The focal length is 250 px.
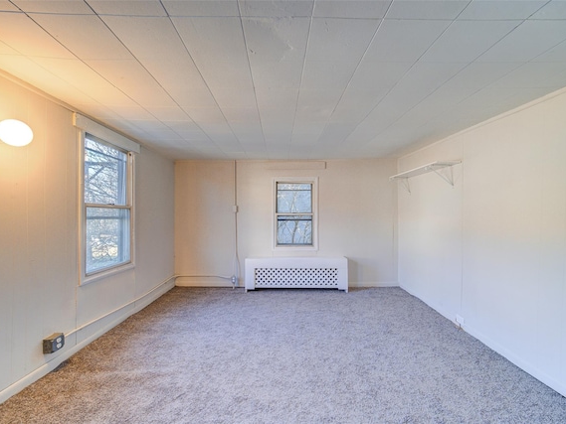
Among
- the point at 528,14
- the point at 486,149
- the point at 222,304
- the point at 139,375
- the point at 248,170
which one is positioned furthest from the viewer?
the point at 248,170

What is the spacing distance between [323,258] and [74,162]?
3.39m

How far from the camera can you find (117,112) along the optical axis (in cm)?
235

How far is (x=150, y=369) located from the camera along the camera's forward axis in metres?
2.09

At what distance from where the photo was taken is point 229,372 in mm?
2032

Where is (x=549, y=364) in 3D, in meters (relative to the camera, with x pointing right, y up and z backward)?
(1.99, -1.14, -1.81)

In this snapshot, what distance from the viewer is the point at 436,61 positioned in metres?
1.47

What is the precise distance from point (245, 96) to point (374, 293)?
3.44 m

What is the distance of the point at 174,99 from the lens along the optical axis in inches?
81.0

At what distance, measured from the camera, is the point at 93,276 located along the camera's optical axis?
8.37 feet

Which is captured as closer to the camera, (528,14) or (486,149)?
(528,14)

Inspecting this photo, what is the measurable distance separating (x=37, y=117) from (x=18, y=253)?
102 cm

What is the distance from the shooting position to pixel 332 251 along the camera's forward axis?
14.4 feet

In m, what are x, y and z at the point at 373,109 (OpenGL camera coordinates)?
(0.80, 0.90, -2.20)

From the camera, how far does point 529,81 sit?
5.44 ft

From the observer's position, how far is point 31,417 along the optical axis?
162 centimetres

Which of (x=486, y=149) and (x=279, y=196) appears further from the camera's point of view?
(x=279, y=196)

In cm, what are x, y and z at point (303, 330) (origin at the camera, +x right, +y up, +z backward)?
(24, -130, -277)

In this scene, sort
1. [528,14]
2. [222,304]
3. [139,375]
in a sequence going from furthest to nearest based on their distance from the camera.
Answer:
[222,304]
[139,375]
[528,14]

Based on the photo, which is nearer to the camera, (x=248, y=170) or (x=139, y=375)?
(x=139, y=375)

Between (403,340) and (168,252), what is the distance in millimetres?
3621

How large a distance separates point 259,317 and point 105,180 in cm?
234

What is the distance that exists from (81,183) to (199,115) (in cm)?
125
